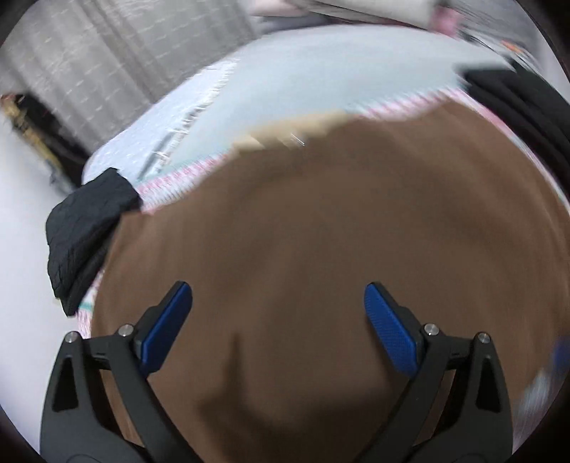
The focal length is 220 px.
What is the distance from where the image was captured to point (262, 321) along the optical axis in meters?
0.16

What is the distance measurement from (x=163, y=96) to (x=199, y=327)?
222.9 centimetres

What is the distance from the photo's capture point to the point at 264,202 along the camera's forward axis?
0.21m

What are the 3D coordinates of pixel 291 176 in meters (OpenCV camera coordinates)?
(0.013, -0.048, 0.215)

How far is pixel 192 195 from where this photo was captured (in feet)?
0.81

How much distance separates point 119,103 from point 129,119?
7.94 inches

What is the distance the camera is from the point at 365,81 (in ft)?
1.21

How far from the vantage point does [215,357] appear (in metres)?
0.15

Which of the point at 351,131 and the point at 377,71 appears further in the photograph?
the point at 377,71

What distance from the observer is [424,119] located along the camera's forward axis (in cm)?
20.0

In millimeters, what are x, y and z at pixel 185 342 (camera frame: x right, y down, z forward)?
(-85, 107, 167)

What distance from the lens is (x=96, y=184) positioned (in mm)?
408

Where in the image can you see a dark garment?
(516, 106)

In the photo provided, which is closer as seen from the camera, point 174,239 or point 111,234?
point 174,239

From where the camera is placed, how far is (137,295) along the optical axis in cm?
20.4

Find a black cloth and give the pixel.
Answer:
(85, 232)

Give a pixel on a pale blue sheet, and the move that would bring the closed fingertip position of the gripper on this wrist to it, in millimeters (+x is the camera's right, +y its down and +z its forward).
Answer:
[303,78], offset (64, -406, 334)

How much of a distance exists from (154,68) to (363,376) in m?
2.38

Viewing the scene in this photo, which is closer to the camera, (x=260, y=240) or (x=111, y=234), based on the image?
(x=260, y=240)

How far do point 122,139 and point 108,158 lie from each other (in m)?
0.14
